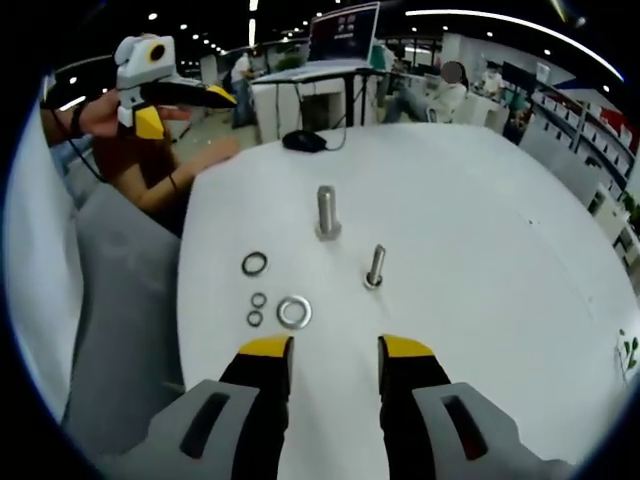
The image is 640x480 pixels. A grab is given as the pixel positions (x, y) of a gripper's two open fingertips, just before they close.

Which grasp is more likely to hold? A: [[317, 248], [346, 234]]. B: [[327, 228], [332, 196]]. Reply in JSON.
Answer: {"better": "B", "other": "misses"}

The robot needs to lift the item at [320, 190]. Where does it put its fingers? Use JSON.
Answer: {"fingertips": [[314, 217], [340, 206]]}

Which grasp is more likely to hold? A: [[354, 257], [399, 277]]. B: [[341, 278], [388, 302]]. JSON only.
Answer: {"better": "A", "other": "misses"}

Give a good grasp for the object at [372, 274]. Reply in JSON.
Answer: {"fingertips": [[358, 257], [394, 279]]}

